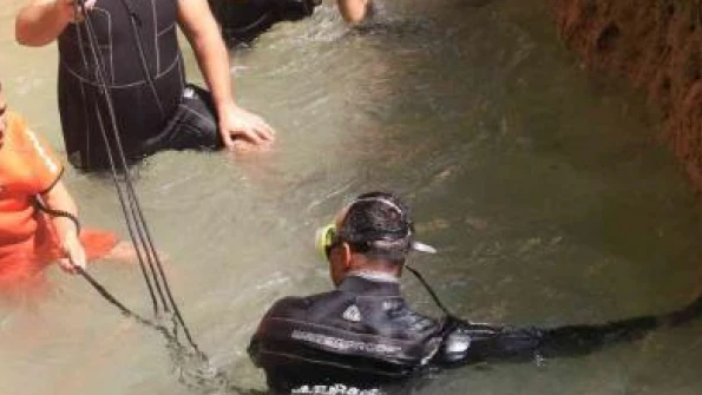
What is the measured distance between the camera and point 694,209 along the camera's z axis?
17.3ft

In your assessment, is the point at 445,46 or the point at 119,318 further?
the point at 445,46

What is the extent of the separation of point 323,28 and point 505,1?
108 cm

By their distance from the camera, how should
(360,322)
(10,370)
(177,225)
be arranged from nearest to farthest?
1. (360,322)
2. (10,370)
3. (177,225)

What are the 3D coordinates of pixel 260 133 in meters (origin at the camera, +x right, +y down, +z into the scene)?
(-0.43, -0.30, 6.61)

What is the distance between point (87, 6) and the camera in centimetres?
575

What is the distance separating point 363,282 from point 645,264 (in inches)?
51.6

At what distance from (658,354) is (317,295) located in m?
1.17

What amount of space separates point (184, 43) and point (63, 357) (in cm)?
367

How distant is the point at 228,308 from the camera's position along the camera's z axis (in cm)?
555

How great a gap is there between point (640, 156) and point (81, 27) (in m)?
2.52

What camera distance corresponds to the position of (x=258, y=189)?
21.3 feet

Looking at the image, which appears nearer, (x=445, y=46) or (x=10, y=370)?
(x=10, y=370)

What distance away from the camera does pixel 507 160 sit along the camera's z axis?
6.23 m

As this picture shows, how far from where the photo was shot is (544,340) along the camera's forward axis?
4352 millimetres

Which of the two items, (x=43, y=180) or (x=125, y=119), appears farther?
(x=125, y=119)

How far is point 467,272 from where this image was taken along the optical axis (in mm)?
5388

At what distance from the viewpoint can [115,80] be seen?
6428mm

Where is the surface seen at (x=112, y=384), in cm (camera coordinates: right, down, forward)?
(-86, 68, 510)

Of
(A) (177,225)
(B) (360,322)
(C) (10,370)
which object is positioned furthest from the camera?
(A) (177,225)

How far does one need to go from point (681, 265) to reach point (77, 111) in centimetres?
294

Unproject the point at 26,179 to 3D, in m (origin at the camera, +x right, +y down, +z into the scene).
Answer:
(-1.23, -0.07, 5.37)

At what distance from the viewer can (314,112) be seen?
287 inches
